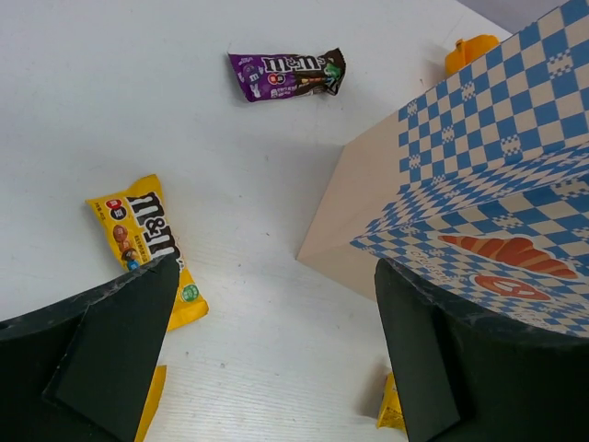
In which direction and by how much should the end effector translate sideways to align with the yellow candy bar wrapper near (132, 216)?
12.9 centimetres to the left
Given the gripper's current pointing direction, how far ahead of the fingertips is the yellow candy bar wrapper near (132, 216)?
roughly 11.9 centimetres
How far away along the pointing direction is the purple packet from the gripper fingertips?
roughly 28.0 centimetres
